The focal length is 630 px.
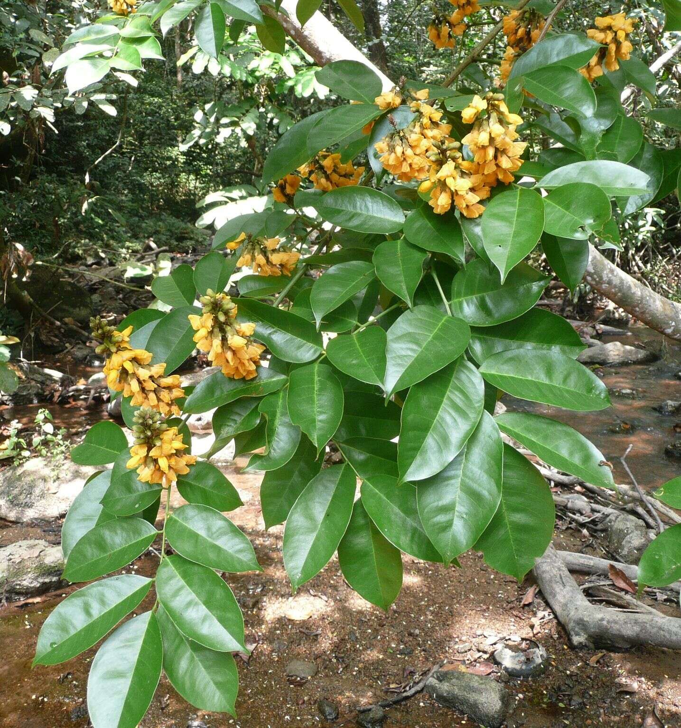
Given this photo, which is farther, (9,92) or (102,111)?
(102,111)

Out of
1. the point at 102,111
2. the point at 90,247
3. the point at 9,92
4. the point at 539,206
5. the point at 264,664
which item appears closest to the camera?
the point at 539,206

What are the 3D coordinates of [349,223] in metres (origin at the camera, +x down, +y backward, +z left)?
(-0.20, -0.88, -0.01)

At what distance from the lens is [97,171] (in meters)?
9.40

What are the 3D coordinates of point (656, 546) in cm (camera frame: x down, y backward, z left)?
(22, -75, -38)

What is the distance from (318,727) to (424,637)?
571mm

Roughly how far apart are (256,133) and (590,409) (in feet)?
19.2

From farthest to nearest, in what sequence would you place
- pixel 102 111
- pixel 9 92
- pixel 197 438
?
pixel 102 111 → pixel 197 438 → pixel 9 92

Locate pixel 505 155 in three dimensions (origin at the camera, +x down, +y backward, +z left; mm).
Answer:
(-263, -793, -208)

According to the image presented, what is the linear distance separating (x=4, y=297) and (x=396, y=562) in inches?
238

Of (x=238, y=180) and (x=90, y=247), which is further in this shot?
(x=238, y=180)

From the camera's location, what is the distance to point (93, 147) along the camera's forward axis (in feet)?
31.2

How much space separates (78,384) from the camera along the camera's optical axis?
5664 mm

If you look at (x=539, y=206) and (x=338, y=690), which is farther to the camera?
(x=338, y=690)

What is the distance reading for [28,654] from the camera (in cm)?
230

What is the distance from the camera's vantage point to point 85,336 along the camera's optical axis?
22.0ft

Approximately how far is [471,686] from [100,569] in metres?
1.65

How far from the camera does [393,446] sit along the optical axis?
2.87 feet

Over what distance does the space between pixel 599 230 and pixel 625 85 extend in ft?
1.82

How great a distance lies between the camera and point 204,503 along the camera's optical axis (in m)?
0.87

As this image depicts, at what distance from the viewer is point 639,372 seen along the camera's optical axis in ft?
20.2

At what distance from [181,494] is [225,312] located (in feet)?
0.93

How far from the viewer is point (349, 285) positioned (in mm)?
841
